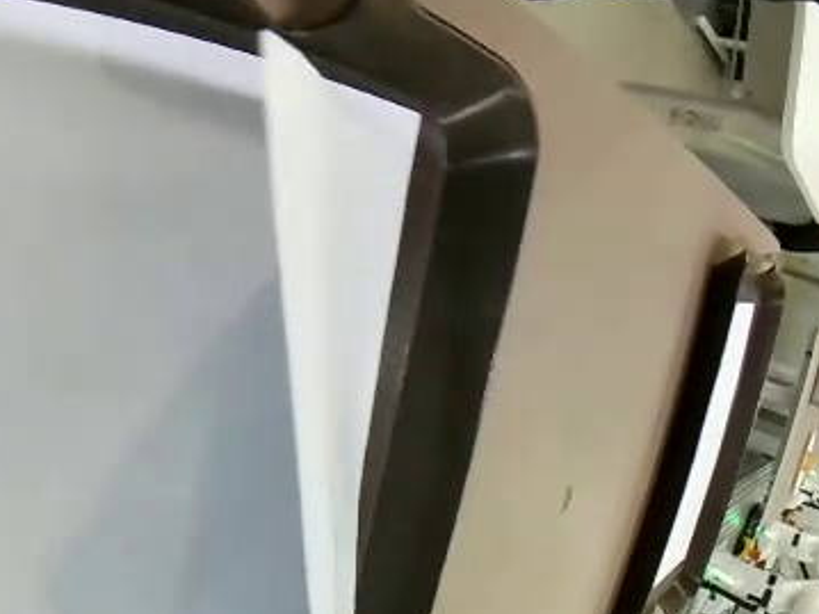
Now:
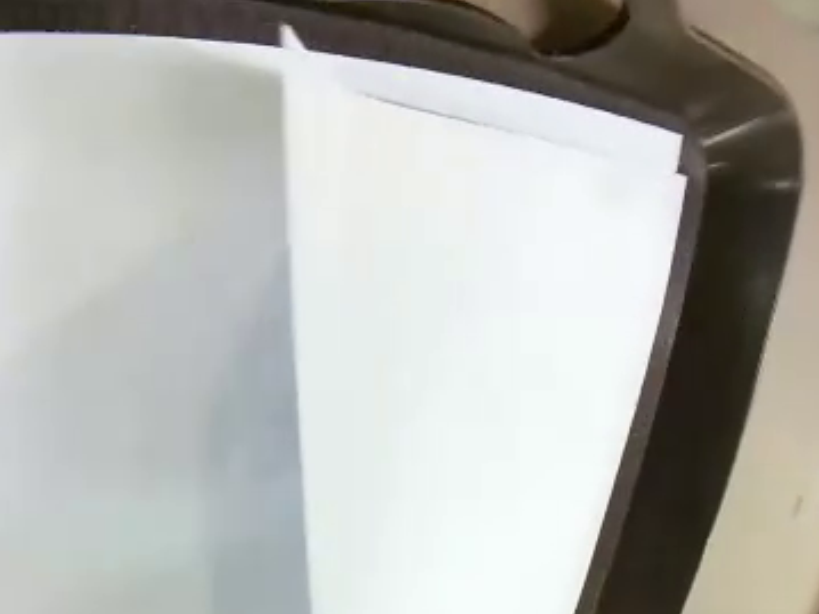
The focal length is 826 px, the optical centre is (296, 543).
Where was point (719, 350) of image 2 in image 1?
[462, 314]
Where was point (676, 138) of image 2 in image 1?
[414, 116]
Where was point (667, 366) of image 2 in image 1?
[413, 332]
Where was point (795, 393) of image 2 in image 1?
[554, 382]
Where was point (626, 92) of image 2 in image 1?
[363, 70]
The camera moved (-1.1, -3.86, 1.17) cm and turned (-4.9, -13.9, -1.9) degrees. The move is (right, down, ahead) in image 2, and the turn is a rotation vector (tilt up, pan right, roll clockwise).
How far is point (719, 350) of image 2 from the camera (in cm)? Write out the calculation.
In image 1: (462, 314)
Lens distortion: too large to triangulate
Depth ≈ 24.3 cm
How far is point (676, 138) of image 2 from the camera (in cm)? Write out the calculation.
In image 1: (414, 116)
Lens distortion: too large to triangulate
Depth ≈ 20.2 cm
